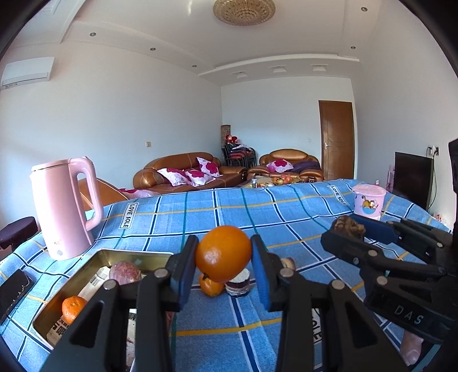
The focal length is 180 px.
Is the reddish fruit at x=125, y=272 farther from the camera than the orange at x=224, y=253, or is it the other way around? The reddish fruit
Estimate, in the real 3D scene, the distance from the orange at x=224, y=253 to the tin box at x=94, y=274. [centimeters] 25.9 centimeters
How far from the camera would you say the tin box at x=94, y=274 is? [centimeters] 20.9 centimeters
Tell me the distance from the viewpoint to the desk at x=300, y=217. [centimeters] 40.7 centimeters
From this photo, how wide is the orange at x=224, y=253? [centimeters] 3.6 centimeters
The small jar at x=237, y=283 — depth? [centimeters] 19.5 centimeters
